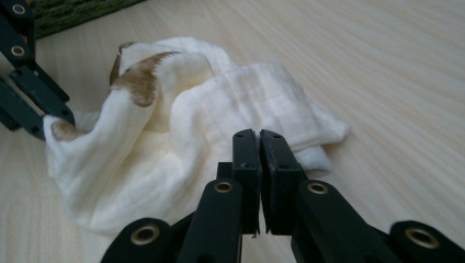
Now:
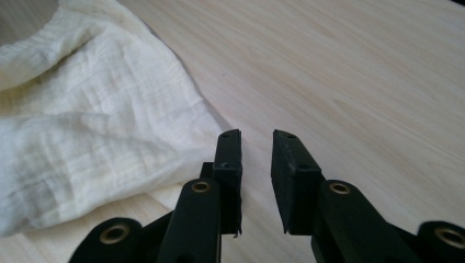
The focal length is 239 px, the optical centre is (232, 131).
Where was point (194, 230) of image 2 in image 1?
on the gripper
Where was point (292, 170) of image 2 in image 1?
on the gripper
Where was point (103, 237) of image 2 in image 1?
on the gripper
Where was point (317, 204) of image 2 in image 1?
on the gripper
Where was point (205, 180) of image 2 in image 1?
on the gripper
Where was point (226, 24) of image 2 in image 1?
out of view
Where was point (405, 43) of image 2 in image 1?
out of view
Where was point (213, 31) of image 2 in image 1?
out of view
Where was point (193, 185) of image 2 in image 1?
on the gripper
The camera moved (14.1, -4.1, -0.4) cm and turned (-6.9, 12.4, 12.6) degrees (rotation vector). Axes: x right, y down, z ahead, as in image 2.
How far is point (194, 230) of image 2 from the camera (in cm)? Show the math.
Same point in image 1: it moves with the camera, so can't triangulate
Depth ≈ 5.4 cm
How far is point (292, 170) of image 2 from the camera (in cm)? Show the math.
Same point in image 1: it moves with the camera, so can't triangulate
Depth ≈ 7.3 cm
